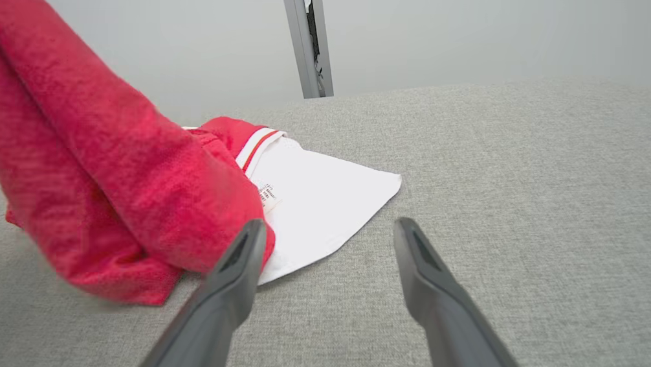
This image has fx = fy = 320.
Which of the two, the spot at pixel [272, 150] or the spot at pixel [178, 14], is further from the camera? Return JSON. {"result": "spot at pixel [178, 14]"}
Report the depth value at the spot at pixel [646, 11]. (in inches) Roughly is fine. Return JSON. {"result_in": 21}
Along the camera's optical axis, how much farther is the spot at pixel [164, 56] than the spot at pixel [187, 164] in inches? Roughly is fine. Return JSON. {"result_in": 20}
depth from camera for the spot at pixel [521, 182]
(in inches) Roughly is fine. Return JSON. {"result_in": 8}
